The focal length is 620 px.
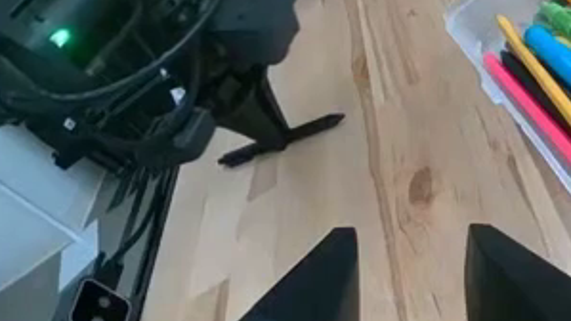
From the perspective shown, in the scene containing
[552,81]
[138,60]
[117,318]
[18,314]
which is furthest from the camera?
[18,314]

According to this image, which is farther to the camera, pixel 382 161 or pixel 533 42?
pixel 382 161

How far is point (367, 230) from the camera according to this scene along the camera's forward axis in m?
0.37

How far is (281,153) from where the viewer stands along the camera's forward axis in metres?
0.51

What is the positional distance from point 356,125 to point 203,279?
16.0 cm

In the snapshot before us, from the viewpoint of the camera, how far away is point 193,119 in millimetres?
423

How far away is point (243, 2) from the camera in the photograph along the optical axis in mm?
438

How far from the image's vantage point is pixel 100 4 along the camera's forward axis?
376 mm

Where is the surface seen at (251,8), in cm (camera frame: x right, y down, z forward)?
(-2.3, -10.5, 42.9)

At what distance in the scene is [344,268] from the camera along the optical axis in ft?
0.28

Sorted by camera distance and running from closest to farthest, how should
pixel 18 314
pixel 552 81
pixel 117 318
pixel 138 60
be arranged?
pixel 552 81 < pixel 138 60 < pixel 117 318 < pixel 18 314

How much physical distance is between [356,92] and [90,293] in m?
0.25

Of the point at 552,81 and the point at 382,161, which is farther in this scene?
the point at 382,161

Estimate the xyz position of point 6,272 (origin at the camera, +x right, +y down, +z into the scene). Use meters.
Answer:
(-1.476, 0.593, 3.482)

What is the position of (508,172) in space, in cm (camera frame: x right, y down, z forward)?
(12.0, 0.7, 32.2)

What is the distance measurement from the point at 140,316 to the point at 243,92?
0.19 metres

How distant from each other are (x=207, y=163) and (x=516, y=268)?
529 millimetres

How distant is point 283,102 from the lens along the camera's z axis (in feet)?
1.89

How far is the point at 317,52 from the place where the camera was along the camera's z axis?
597 millimetres

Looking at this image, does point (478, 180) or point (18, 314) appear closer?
point (478, 180)

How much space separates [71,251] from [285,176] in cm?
309.2

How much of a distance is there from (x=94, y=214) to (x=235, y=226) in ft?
10.56

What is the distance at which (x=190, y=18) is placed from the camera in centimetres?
41.8
